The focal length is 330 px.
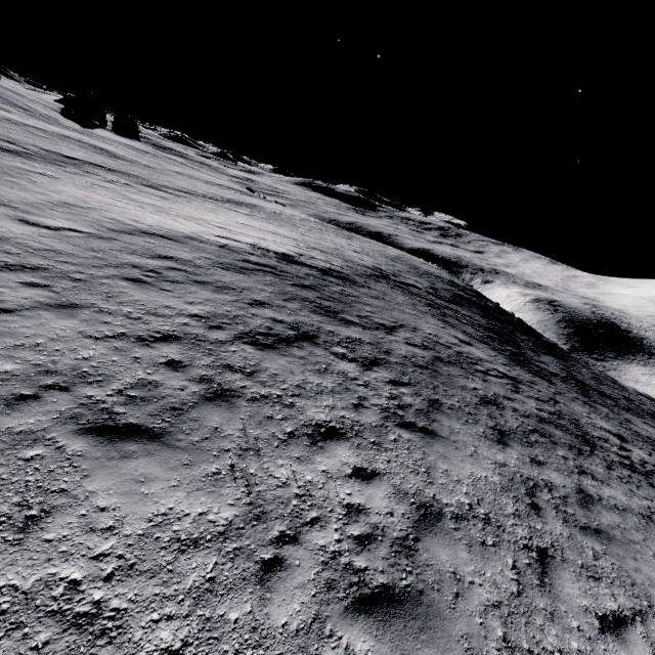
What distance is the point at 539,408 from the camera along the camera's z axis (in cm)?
1317

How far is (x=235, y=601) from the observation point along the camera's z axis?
3.38m

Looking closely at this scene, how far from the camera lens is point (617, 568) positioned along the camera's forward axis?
6102 millimetres

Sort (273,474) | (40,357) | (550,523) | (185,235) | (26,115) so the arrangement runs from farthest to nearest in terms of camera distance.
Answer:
(26,115) → (185,235) → (550,523) → (40,357) → (273,474)

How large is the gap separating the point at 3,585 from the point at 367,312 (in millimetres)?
13229

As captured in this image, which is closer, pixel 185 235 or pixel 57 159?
pixel 185 235

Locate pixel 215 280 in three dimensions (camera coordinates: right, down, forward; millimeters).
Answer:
(-3906, -1623, 11414)

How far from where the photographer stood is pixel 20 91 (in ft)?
204

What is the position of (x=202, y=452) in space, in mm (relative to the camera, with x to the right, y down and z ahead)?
(-1878, 1878, 4906)

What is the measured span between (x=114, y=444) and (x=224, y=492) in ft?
5.47

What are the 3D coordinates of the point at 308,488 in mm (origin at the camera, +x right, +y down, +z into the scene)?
(-289, 2457, 4992)

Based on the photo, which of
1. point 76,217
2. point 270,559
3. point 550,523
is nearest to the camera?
point 270,559

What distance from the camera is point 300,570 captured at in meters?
3.87

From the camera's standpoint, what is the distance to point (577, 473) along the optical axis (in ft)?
30.1

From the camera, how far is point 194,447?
4.94m

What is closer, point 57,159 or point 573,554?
point 573,554

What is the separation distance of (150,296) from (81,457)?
5427 millimetres

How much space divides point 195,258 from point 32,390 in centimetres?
890

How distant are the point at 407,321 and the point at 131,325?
12247mm

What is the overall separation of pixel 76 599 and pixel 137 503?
102 cm

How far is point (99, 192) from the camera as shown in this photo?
59.1 ft

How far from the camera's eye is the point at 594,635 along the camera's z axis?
4.62m

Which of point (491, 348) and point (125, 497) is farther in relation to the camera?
point (491, 348)
